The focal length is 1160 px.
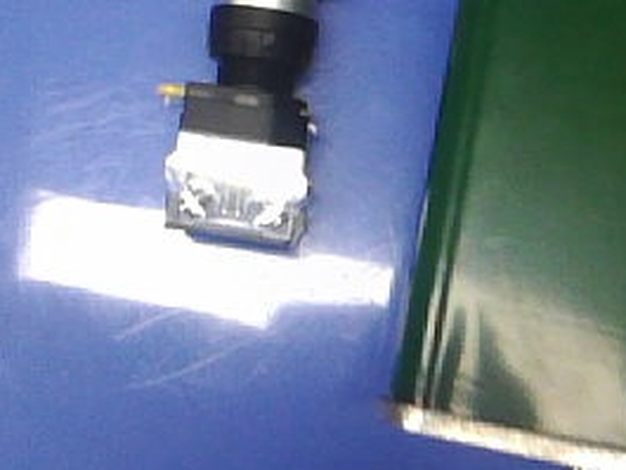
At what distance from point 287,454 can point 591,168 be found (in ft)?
0.38

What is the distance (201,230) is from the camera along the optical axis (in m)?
0.29

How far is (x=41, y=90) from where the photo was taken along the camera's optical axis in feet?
1.05

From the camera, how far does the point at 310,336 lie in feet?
1.02

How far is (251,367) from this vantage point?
12.28 inches

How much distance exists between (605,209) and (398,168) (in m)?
0.08

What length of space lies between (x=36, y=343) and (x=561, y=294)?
14.4 cm

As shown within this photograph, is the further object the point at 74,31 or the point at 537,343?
the point at 74,31

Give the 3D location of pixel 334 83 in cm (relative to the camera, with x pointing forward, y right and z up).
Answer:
(31.8, 0.6, 4.2)

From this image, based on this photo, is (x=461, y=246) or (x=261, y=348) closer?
(x=461, y=246)

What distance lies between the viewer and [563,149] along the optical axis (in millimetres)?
250

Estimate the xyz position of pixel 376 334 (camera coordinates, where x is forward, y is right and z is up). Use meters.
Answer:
(0.311, 0.017, -0.026)

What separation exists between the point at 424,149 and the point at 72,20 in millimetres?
105

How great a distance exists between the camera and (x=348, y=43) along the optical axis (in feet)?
1.05

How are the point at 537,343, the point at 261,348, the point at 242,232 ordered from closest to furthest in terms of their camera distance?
the point at 537,343 → the point at 242,232 → the point at 261,348

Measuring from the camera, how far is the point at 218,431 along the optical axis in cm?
31.1

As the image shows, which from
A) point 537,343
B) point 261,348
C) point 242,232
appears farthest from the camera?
point 261,348

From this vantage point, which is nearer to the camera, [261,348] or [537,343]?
[537,343]

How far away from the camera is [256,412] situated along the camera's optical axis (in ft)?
1.02

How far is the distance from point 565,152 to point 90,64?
14.0 centimetres

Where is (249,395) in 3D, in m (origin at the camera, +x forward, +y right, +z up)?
(0.311, -0.017, -0.042)

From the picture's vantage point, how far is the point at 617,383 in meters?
0.24

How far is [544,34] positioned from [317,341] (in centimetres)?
10.6
